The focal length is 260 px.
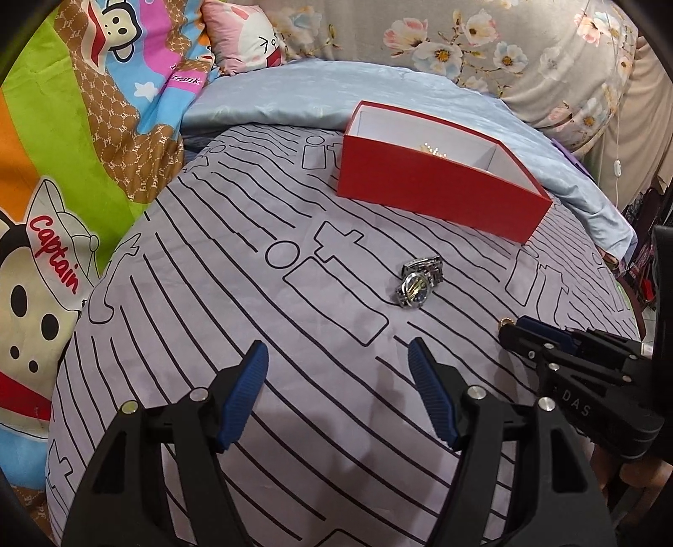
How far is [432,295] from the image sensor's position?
0.188 meters

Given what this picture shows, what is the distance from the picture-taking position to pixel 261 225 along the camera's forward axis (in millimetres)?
211

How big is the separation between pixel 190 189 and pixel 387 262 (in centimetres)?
21.7

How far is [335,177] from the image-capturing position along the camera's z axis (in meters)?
0.274

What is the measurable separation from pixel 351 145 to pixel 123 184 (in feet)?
1.105

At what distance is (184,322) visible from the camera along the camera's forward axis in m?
0.147

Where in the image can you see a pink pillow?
[248,38]

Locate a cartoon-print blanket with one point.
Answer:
[63,168]

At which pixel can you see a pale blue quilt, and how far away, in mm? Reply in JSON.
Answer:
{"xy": [274, 97], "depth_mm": 398}

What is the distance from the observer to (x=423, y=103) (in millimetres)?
509

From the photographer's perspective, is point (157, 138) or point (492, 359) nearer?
point (492, 359)

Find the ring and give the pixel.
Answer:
(504, 322)

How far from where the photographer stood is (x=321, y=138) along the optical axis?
34.5cm

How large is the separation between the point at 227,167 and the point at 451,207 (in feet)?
0.837

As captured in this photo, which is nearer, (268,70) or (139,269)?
(139,269)

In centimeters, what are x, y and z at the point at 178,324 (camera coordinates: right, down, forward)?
(-10.4, 3.3, 14.5)

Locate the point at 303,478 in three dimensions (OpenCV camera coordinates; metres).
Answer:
(-0.017, 0.106, 0.102)

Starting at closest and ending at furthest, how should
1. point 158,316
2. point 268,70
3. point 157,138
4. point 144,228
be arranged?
point 158,316 < point 144,228 < point 157,138 < point 268,70

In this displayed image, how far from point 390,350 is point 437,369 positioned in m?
0.067

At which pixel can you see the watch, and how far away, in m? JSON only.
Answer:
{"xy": [418, 282], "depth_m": 0.180}

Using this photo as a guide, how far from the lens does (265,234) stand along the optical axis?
0.204 m

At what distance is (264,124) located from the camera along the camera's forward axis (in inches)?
14.90
